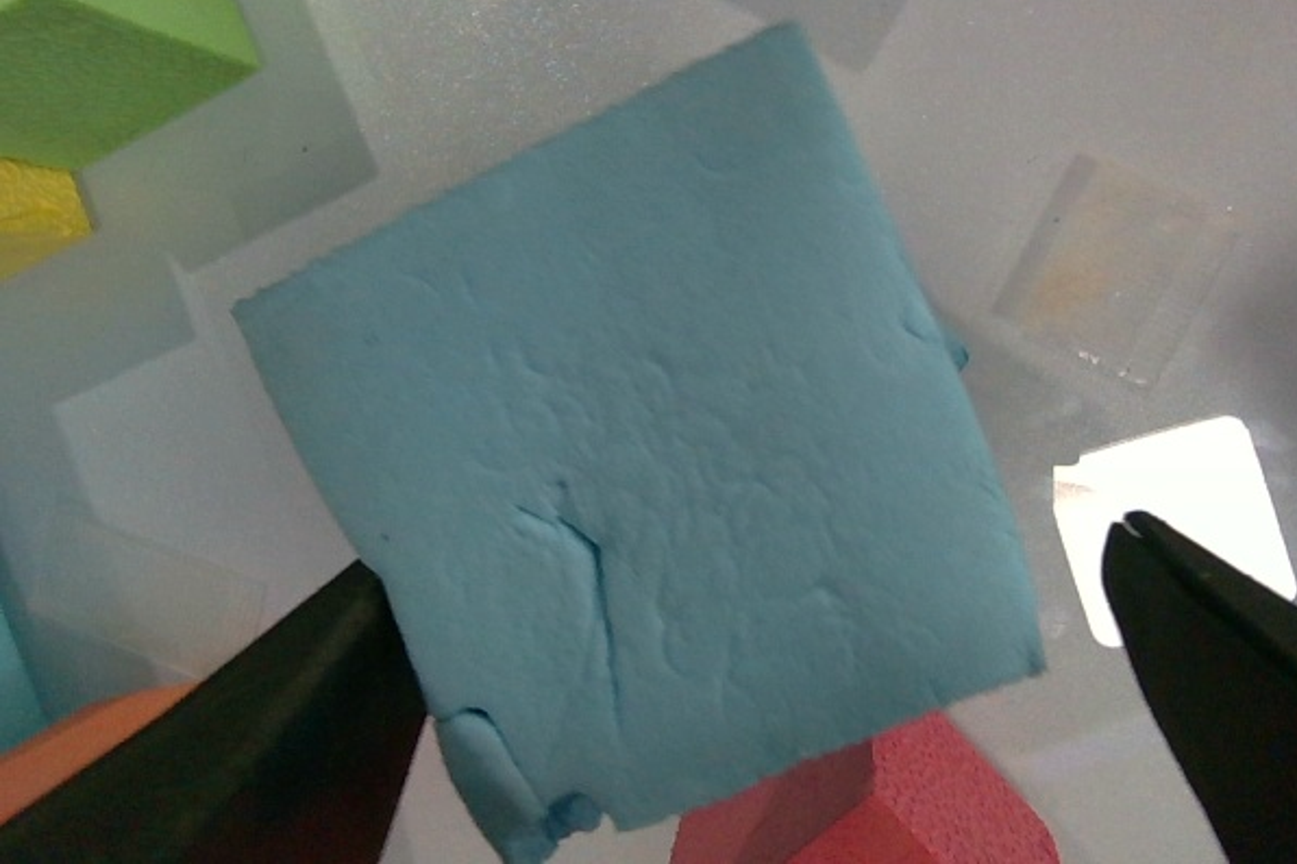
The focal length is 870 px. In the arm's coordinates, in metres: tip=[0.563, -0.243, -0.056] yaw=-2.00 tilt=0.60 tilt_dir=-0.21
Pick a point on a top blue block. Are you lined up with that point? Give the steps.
Top blue block: pixel (625, 405)
Going straight down, the gripper lands at: (771, 536)
Error right in the image: about -0.012 m
Error up in the image: about 0.015 m
Image right, in the arm's axes = (cos(yaw), sin(yaw)) = (cos(-2.00), sin(-2.00)) = (-0.416, -0.909)
Image up, in the arm's axes = (-sin(yaw), cos(yaw)) = (0.909, -0.416)
Move = error right * image right + error up * image up = -0.012 * (-0.416, -0.909) + 0.015 * (0.909, -0.416) = (0.019, 0.005) m
New position = tip + move = (0.563, -0.243) + (0.019, 0.005) = (0.582, -0.238) m
Distance to move = sqrt(0.019^2 + 0.005^2) = 0.01965 m
Lined up (within 0.02 m)? 0.01965 < 0.02, so yes
